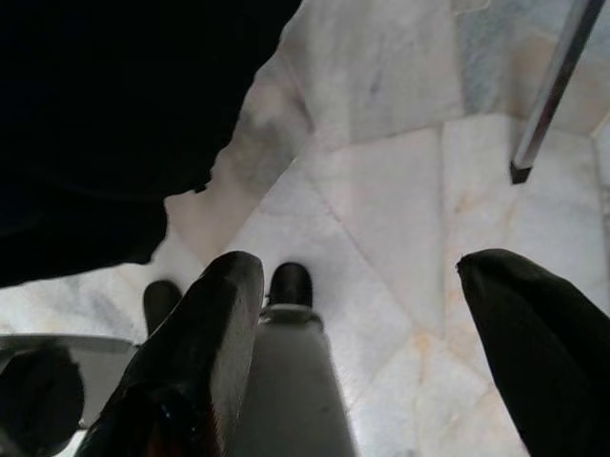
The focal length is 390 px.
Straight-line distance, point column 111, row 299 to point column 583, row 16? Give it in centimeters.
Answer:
71.7
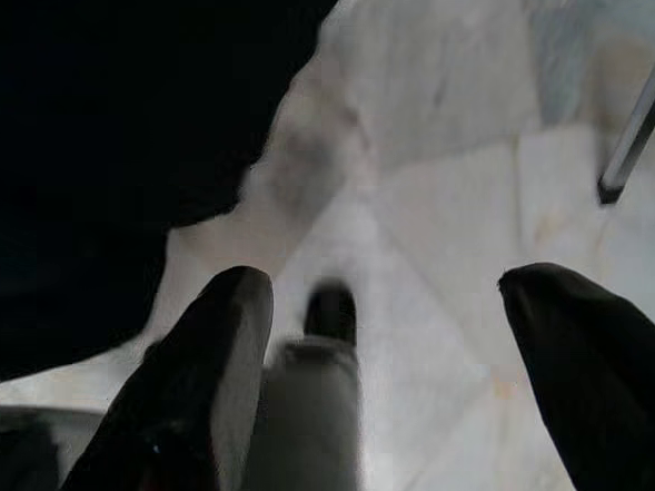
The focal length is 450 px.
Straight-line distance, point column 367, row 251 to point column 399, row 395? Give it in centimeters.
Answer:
19.8
